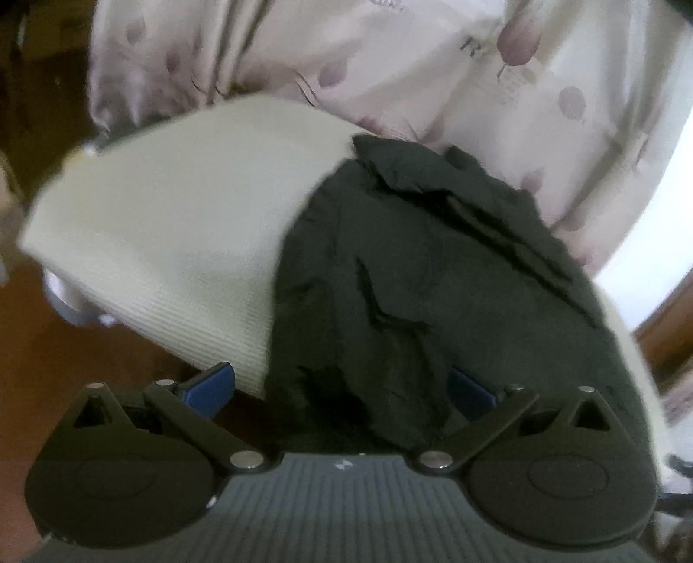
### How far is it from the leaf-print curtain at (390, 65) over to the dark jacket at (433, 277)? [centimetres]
Roughly 53 centimetres.

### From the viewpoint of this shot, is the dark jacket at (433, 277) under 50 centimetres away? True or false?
True.

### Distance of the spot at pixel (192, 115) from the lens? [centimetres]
Roughly 40 centimetres.

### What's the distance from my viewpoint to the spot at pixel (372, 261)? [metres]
Roughly 0.26 metres.

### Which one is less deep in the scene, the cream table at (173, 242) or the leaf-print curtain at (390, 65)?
The cream table.

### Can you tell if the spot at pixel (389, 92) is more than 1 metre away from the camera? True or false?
False.

